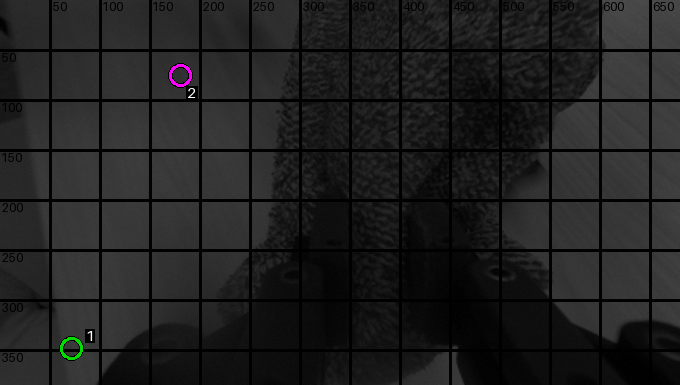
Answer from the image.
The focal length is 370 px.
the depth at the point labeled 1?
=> approx. 7.5 inches
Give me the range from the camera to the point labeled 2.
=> approx. 10.5 inches
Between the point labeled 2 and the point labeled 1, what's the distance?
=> approx. 7.3 inches
